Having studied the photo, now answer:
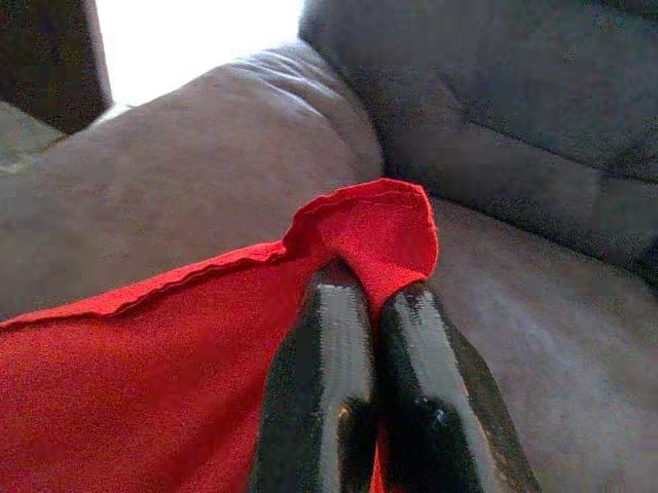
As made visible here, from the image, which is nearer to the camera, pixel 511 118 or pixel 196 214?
pixel 196 214

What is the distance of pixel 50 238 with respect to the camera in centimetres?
25.4

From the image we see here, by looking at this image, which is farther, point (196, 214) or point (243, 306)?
point (196, 214)

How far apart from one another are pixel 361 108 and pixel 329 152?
0.138 m

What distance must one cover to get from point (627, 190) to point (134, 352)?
2.199ft

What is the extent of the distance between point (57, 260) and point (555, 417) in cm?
43.0

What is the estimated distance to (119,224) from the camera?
281mm

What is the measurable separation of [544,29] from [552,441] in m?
0.489

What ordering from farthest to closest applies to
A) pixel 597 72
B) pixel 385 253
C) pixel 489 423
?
pixel 597 72 → pixel 385 253 → pixel 489 423

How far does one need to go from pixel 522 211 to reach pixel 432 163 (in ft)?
0.485

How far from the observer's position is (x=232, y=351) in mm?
102

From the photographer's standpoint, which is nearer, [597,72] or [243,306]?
[243,306]

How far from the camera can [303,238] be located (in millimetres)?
105

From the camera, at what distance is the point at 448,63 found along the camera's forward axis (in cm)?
55.6

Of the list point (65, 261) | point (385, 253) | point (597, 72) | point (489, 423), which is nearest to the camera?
point (489, 423)

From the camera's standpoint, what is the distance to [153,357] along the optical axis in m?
0.107

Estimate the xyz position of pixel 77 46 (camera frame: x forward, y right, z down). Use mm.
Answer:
(905, -562, -437)

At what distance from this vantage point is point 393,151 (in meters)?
0.606

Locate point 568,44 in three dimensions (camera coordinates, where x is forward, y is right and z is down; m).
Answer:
(0.531, 0.304, -0.259)

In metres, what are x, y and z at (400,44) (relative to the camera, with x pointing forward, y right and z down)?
(0.560, 0.091, -0.272)

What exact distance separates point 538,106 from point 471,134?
0.300 feet

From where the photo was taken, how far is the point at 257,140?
413 millimetres

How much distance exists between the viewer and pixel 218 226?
31.6cm
